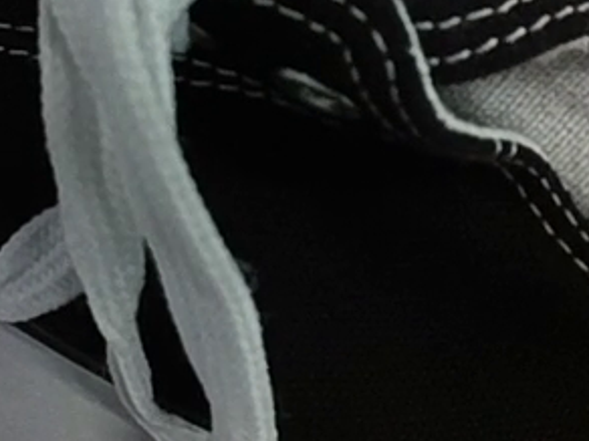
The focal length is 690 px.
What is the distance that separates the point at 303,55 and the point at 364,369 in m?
0.037

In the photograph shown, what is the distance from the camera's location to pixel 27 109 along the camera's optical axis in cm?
7.8

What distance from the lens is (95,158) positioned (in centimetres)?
6.3

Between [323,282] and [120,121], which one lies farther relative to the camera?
[323,282]

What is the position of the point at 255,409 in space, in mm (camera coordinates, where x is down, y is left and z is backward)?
(19, 4, -66)

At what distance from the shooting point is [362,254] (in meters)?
0.077

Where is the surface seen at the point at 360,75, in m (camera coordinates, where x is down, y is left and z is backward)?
(-0.012, -0.006, -0.057)

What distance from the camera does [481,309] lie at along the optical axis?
7.6 cm

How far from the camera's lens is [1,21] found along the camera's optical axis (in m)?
0.077

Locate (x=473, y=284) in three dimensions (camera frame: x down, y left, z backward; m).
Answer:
(0.007, -0.020, -0.075)

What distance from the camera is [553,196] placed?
7.2cm

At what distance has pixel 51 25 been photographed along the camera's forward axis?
2.33 inches

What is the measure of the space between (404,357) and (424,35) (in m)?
0.037

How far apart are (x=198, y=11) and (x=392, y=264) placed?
0.035 m

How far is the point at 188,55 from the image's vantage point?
0.072 meters

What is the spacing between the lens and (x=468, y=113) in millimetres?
63

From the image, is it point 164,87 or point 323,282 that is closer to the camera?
point 164,87

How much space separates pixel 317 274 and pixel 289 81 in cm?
2.3

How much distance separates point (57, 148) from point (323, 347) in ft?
0.120
